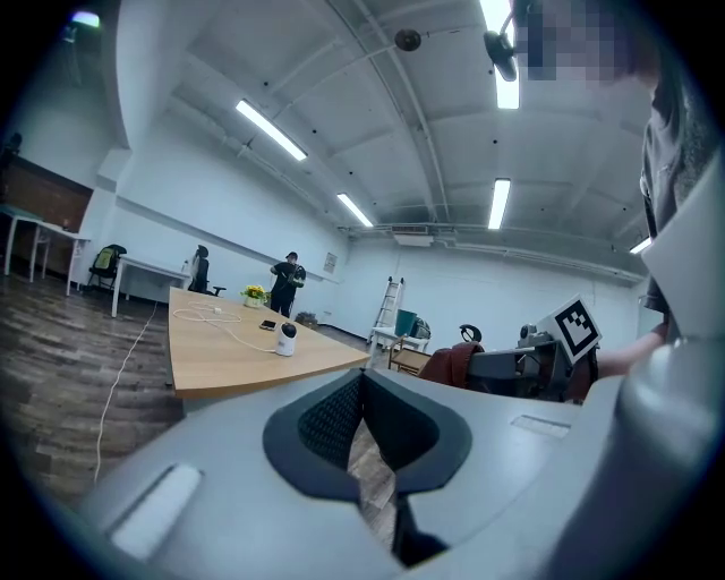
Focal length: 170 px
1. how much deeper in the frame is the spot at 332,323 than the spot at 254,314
4.16 m.
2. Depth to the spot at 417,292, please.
Estimated at 4.24 m.
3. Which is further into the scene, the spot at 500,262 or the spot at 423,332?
The farther one is the spot at 500,262.
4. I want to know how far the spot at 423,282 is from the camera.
4.23 m or so.
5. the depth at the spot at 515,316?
About 2.99 m from the camera.
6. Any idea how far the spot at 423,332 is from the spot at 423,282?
Close to 2.48 m.
